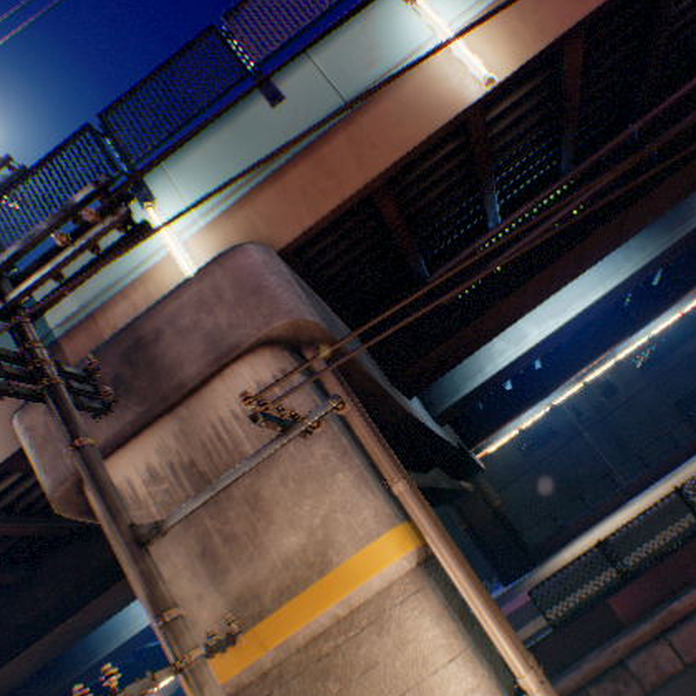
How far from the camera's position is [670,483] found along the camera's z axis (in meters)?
27.4

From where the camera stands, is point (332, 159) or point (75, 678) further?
point (75, 678)

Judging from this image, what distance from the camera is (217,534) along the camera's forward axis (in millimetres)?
6416

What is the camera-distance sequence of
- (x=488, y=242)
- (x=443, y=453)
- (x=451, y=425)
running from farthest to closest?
(x=451, y=425) → (x=443, y=453) → (x=488, y=242)

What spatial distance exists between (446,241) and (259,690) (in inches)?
325

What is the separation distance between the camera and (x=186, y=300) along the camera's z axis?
7.32 meters

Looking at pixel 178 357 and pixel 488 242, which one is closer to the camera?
pixel 178 357

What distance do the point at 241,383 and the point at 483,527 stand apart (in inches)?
1214

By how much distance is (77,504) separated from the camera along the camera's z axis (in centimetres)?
753

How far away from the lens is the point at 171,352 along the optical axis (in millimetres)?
7185

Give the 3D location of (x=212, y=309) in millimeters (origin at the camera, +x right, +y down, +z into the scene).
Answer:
(-1670, -450, 7161)

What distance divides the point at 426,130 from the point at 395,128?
0.47 m

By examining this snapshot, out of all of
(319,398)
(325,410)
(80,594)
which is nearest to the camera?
(325,410)

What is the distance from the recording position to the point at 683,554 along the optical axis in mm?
12231

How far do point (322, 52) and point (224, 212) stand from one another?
2855 millimetres

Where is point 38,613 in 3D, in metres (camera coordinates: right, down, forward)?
(-6.51, 5.73, 11.71)

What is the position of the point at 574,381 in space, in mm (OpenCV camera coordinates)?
(13517, 2042, 30075)

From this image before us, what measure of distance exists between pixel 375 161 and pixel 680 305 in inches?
1128

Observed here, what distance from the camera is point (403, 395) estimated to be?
11.9m

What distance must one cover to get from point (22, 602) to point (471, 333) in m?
11.2

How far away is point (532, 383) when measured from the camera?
1009 inches

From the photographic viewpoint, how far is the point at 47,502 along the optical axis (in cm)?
1059

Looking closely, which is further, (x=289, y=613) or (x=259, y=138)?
(x=259, y=138)
